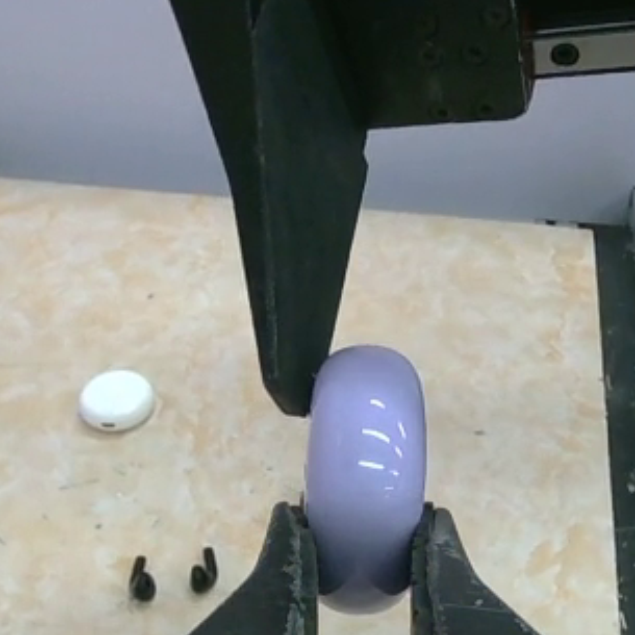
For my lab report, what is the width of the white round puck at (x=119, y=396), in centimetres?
4.9 cm

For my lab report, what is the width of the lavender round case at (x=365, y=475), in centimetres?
2.0 cm

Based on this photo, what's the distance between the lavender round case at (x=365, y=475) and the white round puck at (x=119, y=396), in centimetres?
44.7 cm

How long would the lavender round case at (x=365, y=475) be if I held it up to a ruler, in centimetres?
4.6 cm

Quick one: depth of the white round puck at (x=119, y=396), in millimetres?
544 mm

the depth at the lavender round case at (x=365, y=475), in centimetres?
13.0 cm

